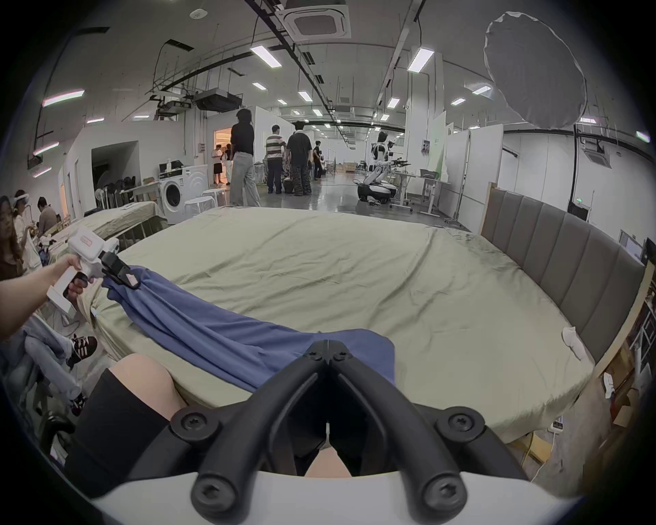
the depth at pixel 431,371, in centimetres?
~28.3 centimetres

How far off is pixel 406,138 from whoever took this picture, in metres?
~5.049 metres

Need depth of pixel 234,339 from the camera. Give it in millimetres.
~305 millimetres

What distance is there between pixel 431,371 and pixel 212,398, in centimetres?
~36.9 centimetres

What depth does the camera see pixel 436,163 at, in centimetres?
~325.8 centimetres

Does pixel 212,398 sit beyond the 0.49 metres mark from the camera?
no

